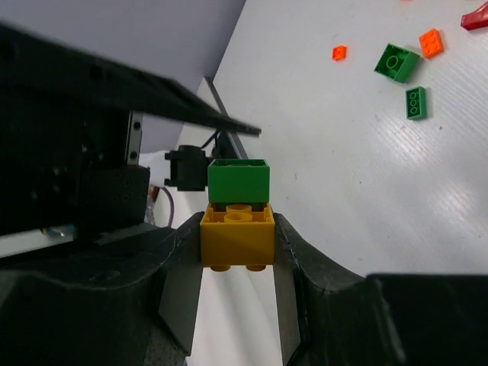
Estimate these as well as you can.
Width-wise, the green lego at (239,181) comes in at 3.1cm.
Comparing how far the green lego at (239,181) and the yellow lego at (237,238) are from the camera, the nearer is the yellow lego.
